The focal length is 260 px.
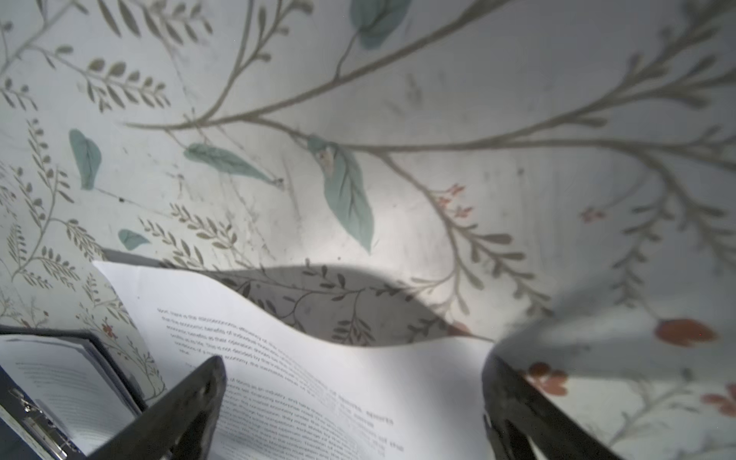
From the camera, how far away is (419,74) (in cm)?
6.6

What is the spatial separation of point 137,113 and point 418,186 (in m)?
0.11

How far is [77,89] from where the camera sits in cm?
10.4

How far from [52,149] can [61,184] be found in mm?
19

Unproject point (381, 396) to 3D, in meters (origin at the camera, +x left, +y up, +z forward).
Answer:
(-0.012, -0.075, 0.120)

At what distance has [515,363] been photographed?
0.295 feet

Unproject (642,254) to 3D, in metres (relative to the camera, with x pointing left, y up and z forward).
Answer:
(-0.073, -0.007, 0.065)

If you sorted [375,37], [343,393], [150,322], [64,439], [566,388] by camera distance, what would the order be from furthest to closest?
[64,439], [150,322], [343,393], [566,388], [375,37]

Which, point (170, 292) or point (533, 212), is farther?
point (170, 292)

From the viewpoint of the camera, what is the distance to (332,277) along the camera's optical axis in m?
0.10

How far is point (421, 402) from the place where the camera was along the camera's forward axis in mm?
113

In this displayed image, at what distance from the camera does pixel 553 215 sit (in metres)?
0.07

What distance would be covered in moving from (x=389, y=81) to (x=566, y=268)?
0.07 metres

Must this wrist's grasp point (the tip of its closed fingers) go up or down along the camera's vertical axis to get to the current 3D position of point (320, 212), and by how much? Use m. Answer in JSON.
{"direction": "up", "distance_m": 0.054}

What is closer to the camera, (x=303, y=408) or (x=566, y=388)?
(x=566, y=388)

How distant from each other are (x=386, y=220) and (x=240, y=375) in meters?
0.13

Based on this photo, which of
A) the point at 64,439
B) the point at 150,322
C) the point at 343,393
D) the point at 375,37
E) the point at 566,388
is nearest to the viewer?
the point at 375,37

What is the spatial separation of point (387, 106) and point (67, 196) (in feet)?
0.57

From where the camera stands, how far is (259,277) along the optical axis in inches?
4.49

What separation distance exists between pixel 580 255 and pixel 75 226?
23.2cm

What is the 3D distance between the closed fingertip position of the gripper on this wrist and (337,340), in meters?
0.02

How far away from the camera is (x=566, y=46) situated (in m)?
0.06

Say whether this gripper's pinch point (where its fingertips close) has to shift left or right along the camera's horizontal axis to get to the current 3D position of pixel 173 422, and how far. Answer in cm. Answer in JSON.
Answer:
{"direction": "left", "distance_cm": 4.6}

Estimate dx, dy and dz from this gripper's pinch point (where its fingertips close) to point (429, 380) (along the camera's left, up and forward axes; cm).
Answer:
(-3.2, -1.0, 1.2)

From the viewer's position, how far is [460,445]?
0.11m

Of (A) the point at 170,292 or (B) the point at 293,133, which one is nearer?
(B) the point at 293,133

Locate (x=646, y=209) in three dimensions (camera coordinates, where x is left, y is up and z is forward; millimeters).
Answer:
(-70, 3, 62)
